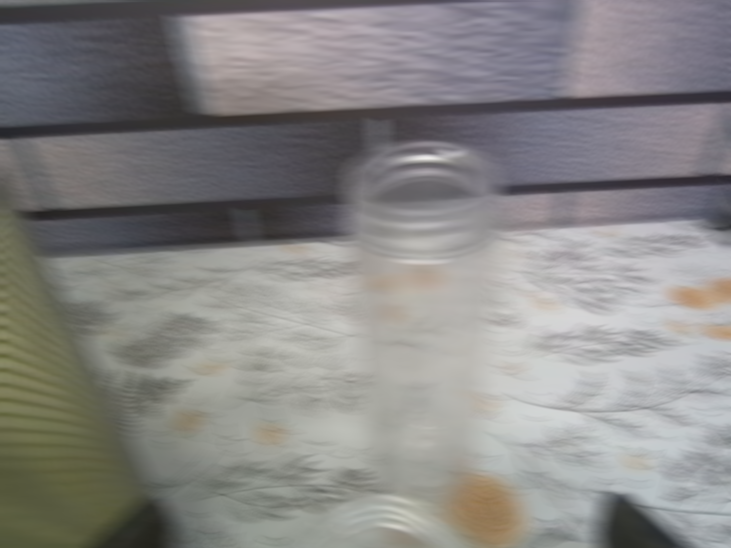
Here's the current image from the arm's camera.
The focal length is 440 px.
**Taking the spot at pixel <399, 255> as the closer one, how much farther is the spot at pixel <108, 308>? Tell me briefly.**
By about 24.6 centimeters.

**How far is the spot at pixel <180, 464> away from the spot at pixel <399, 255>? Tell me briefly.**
21.1 centimeters or so.

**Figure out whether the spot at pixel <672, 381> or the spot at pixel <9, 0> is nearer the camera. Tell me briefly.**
The closer one is the spot at pixel <672, 381>.

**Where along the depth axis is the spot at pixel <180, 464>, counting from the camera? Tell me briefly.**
Close to 27.2 centimeters.

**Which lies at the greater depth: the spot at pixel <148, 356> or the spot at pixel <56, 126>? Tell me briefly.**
The spot at pixel <56, 126> is more distant.

